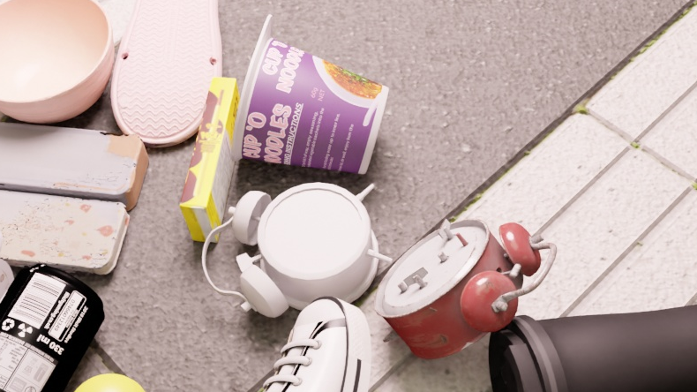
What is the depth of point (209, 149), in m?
0.739
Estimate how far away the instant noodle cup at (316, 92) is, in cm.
74.4
